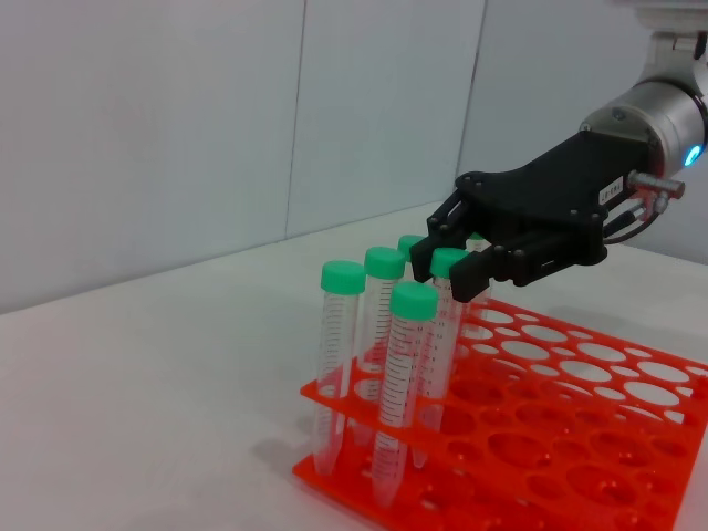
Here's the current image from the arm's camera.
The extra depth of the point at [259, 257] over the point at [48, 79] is 20.2 centimetres.
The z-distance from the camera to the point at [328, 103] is 72.0 centimetres.
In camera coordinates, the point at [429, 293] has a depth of 29.8 centimetres.
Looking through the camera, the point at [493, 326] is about 43.9 centimetres away.
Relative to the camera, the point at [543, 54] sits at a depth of 90.8 centimetres.
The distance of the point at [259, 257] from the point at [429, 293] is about 39.4 centimetres.
